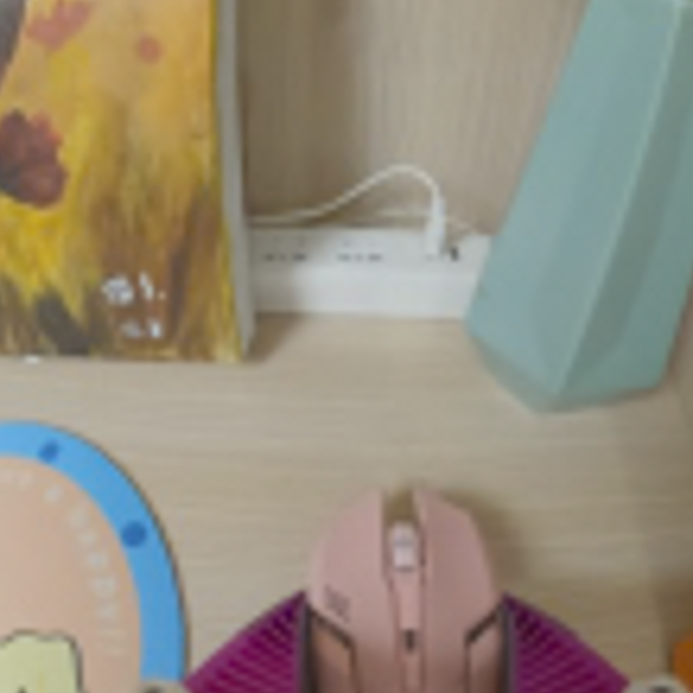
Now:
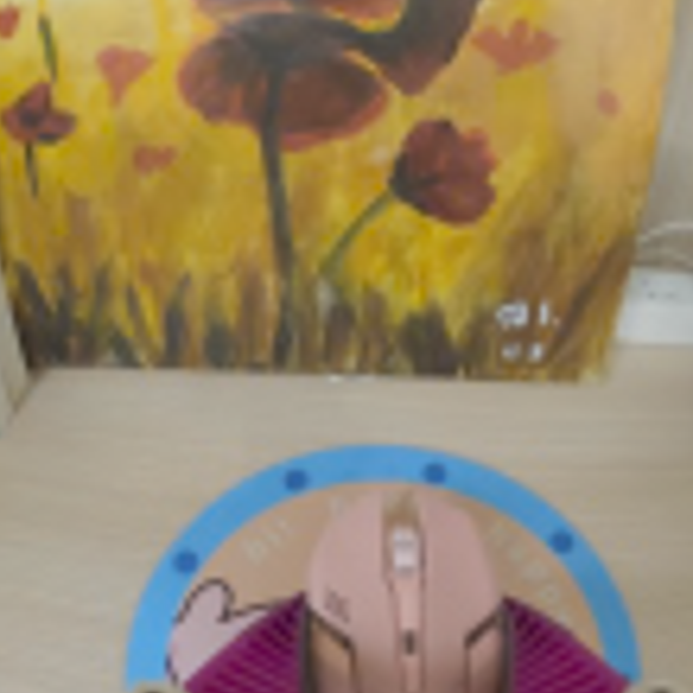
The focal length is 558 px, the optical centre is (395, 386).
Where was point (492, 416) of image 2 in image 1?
[124, 397]
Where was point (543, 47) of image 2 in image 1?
[80, 16]
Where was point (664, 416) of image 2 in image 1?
[328, 401]
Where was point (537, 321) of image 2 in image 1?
[142, 295]
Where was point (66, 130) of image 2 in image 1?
out of view
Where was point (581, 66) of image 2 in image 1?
[116, 21]
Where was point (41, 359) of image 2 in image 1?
out of view
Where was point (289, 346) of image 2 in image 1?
out of view
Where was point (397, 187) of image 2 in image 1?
out of view
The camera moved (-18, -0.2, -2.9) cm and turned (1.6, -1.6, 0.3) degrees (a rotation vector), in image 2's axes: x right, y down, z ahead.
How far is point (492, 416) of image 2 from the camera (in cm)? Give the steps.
Match in image 1: (124, 397)
Lens distortion: too large to triangulate
Depth by eye ≈ 29.0 cm
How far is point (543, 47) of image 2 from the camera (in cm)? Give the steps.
Match in image 1: (80, 16)
Lens distortion: too large to triangulate
Depth by eye ≈ 19.1 cm
